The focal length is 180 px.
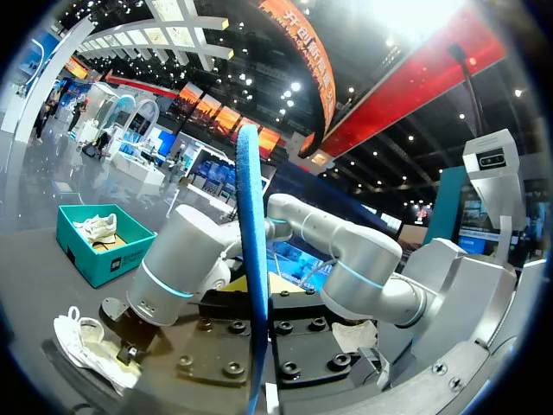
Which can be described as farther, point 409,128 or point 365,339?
point 409,128

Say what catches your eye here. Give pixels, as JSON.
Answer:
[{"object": "insole", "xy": [252, 251]}]

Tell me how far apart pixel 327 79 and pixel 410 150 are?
3717mm

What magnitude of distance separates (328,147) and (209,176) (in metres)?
4.647

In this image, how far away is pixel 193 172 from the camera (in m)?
6.608

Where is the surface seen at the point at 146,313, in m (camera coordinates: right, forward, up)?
(-0.177, 0.184, -0.152)

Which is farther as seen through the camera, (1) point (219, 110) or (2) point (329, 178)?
(2) point (329, 178)

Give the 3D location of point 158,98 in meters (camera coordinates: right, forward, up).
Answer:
(-4.809, 5.782, 4.643)

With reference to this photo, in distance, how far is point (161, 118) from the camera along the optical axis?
5992 millimetres

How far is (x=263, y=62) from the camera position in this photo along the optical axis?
4.251m

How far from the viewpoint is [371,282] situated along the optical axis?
0.896ft

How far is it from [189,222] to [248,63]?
6243 millimetres

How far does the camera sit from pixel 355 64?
3187 mm

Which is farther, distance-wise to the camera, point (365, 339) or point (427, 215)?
point (427, 215)

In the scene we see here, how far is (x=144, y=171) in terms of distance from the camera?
4.124m

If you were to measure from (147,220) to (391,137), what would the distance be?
7.028m

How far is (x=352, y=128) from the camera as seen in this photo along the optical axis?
4.844 meters

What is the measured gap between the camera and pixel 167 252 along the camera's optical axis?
20.5cm
